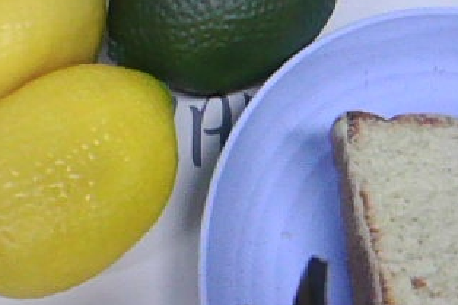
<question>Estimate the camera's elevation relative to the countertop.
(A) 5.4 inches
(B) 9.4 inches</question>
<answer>(B)</answer>
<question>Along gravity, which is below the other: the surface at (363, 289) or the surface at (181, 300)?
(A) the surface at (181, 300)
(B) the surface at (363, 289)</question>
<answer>(A)</answer>
